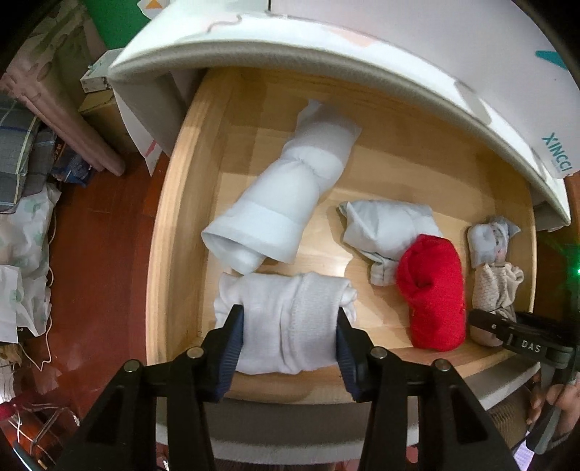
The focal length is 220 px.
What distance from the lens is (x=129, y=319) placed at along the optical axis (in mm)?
447

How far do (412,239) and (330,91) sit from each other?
0.182 m

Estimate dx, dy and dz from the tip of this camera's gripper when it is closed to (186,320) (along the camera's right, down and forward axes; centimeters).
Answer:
(-7.3, 1.7, 1.4)

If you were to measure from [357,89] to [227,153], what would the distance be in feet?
0.514

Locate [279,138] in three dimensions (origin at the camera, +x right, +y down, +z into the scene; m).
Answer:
(-0.007, -0.107, 0.197)

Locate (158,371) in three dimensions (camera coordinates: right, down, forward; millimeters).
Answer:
(-50, 48, 67)

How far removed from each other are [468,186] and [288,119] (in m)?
0.248

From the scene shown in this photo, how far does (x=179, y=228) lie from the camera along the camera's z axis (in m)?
0.121

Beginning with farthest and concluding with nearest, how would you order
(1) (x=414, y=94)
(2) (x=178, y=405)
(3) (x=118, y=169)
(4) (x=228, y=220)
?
(3) (x=118, y=169) > (4) (x=228, y=220) > (1) (x=414, y=94) > (2) (x=178, y=405)

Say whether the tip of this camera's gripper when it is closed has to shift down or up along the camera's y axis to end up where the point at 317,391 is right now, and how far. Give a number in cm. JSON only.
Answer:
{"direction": "down", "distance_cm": 5.0}

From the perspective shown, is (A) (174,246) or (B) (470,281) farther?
(B) (470,281)

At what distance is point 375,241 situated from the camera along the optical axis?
0.160 m

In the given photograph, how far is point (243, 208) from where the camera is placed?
14.0 centimetres

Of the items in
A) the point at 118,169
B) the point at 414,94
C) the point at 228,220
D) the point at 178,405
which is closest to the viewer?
the point at 178,405

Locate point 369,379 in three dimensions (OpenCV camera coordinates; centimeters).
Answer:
(3.0, 4.7, 6.6)

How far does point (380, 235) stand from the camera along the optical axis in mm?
158

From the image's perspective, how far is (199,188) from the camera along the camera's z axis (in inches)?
5.67

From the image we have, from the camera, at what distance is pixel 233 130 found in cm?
19.2

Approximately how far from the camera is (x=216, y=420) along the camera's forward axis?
8.4 cm

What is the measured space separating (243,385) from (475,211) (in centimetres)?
32.3

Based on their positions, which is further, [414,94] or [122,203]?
[122,203]

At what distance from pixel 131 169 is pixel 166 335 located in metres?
0.582

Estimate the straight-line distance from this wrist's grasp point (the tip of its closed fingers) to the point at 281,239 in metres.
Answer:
0.041

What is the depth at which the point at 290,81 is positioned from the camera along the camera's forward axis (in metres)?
0.192

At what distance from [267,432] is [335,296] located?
8.0cm

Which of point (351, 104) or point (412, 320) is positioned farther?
point (351, 104)

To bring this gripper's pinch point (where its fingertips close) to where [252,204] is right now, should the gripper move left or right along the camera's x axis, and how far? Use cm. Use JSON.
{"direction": "left", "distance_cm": 2.2}
